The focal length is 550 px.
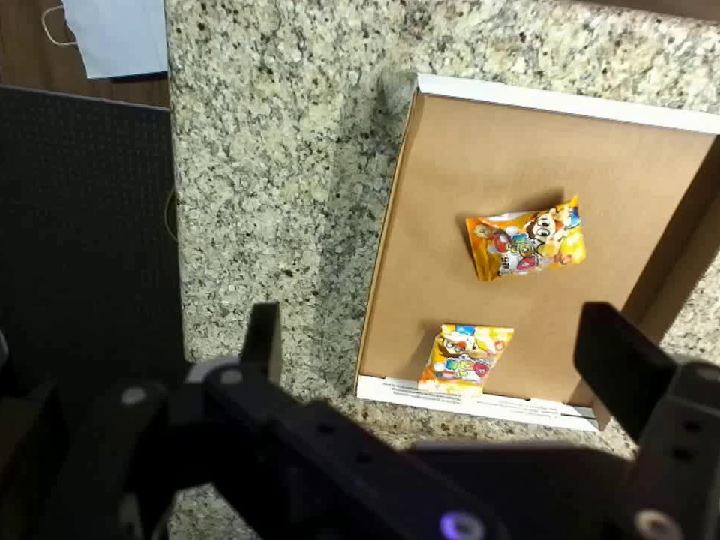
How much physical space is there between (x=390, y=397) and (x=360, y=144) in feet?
1.125

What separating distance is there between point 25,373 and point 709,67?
2341 mm

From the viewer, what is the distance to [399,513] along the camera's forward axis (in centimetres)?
7.2

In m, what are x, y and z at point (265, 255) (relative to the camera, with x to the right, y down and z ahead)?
(-0.110, -0.017, 0.629)

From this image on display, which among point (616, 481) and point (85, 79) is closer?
point (616, 481)

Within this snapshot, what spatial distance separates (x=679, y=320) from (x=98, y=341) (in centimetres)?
187.3

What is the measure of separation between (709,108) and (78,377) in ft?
7.174

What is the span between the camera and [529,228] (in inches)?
22.83

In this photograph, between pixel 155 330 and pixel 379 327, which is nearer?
pixel 379 327

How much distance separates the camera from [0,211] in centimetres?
166.0

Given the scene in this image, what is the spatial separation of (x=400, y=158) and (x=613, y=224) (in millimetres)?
237

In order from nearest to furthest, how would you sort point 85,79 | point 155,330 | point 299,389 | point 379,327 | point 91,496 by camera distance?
point 91,496
point 379,327
point 299,389
point 85,79
point 155,330

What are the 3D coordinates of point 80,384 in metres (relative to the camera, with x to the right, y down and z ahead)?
(-1.101, 0.451, 2.111)

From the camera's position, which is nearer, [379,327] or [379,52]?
[379,52]

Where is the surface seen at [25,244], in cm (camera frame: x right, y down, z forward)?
(-108.2, -8.4, 172.7)

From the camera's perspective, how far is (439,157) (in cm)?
54.6

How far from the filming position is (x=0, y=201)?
1.640 metres

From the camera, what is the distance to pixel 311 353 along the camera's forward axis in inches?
27.92

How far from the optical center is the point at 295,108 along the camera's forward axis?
1.745ft

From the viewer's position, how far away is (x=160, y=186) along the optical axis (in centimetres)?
159.9

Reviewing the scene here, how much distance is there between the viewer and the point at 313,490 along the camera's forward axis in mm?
92

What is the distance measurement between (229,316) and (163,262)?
3.823ft

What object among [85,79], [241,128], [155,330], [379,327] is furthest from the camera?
[155,330]
